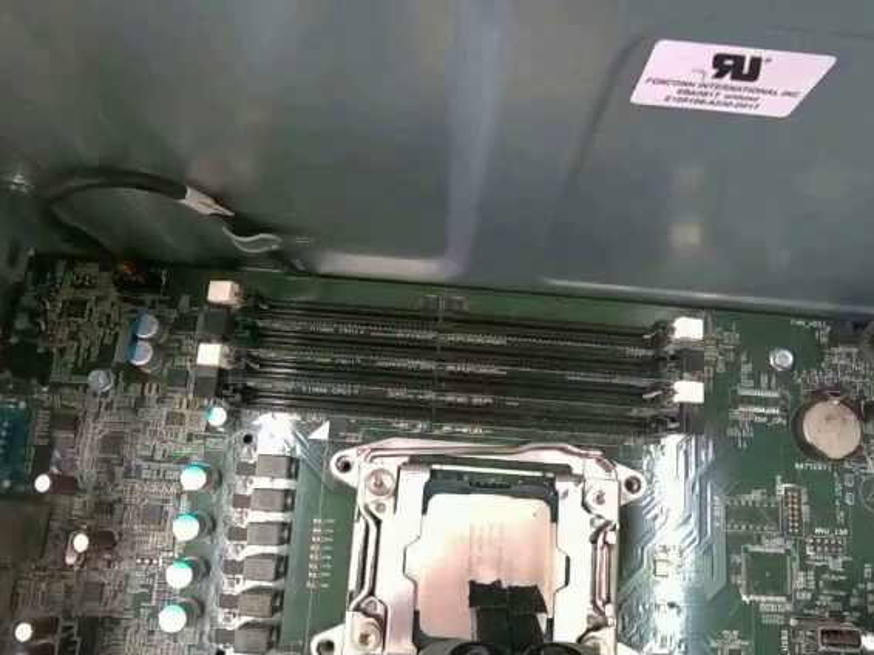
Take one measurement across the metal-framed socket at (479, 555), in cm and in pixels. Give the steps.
Actual span ~ 8.4 cm
Endpoints: (351, 551), (618, 561)
Apparent span = sqrt((618 - 351)**2 + (561 - 551)**2) = 267 px
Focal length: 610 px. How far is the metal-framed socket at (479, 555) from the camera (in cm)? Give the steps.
Distance from the camera = focal length * actual span / apparent span = 610 * 8.4 / 267 = 19.2 cm
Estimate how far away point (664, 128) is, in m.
0.122
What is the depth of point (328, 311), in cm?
20.8
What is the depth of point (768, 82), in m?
0.106
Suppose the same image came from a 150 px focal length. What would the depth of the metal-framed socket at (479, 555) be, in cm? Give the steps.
Distance from the camera = focal length * actual span / apparent span = 150 * 8.4 / 267 = 4.7 cm
